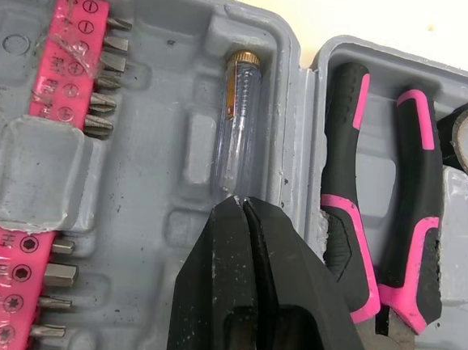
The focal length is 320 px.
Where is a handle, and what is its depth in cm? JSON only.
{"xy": [409, 276], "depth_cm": 11.2}
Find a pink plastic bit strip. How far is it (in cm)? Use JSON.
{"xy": [1, 313], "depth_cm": 8.3}
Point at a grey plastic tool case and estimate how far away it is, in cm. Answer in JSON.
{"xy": [154, 203], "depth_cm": 10.7}
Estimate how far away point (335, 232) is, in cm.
11.0
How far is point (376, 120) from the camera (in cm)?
13.6
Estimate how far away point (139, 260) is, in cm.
10.3
